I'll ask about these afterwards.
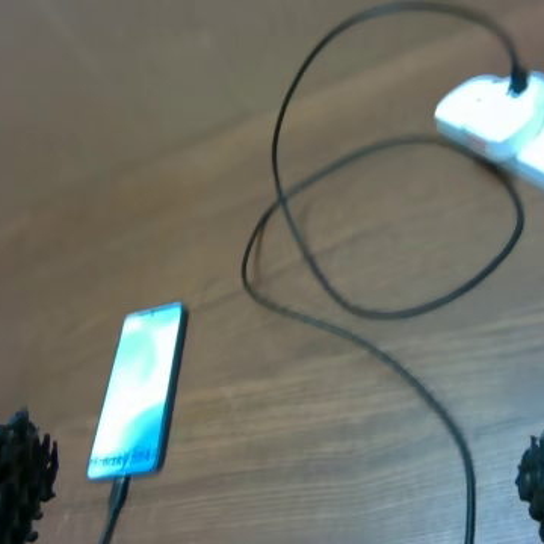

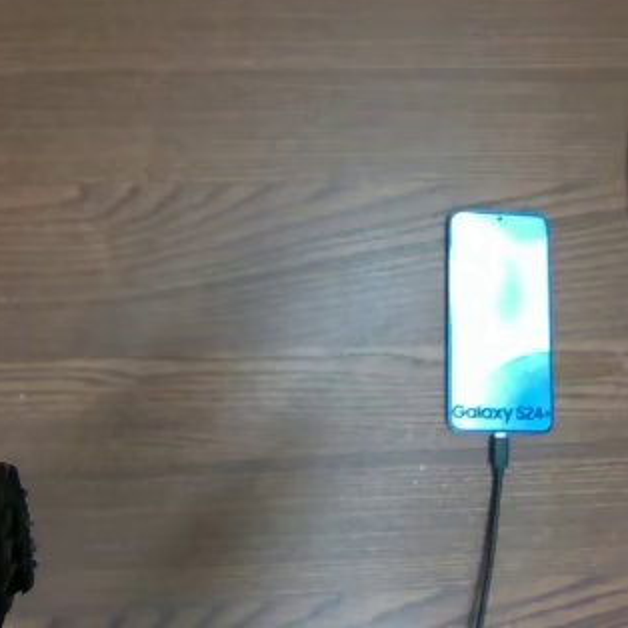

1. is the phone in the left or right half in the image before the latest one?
left
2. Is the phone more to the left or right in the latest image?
right
